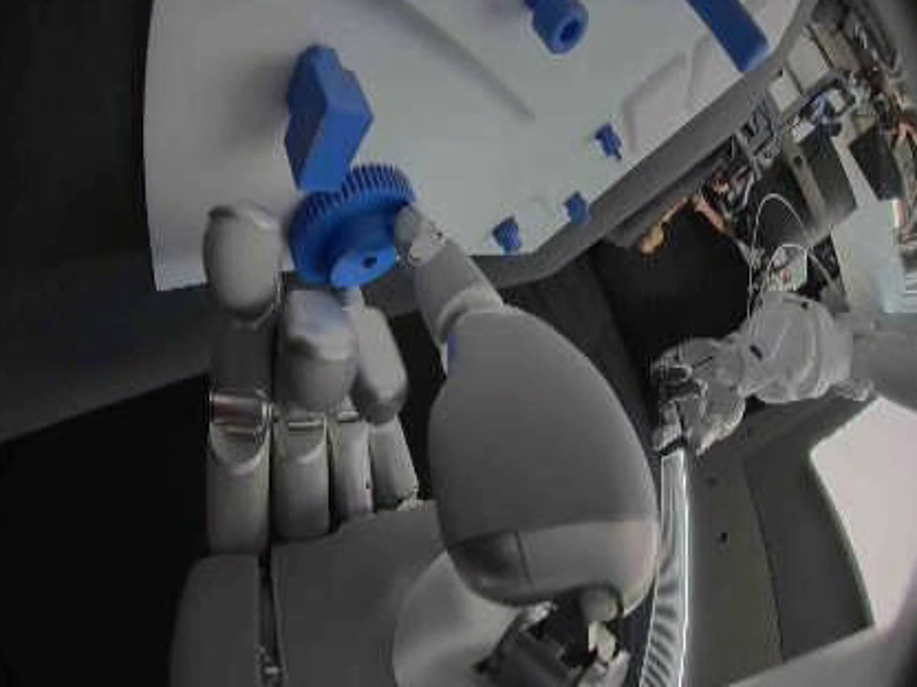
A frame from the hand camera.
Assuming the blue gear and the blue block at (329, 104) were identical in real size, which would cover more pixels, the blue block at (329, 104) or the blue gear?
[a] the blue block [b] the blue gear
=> [a] the blue block
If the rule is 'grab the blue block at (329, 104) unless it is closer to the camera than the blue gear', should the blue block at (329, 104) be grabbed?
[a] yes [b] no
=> [b] no
